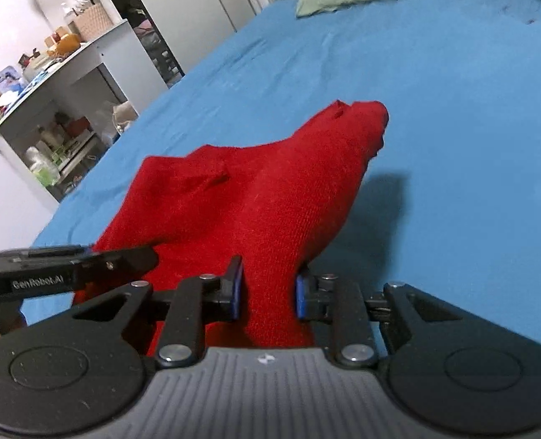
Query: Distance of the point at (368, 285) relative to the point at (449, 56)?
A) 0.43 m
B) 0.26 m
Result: A) 0.43 m
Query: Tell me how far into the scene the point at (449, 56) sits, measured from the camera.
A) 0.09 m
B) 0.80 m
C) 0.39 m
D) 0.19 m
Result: C) 0.39 m
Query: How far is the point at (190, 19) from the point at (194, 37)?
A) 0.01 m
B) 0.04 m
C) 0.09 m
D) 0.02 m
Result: C) 0.09 m
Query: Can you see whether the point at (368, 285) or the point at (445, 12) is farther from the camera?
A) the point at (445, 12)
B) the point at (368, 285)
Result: A) the point at (445, 12)
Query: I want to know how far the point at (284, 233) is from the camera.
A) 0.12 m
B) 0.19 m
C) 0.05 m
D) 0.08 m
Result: A) 0.12 m
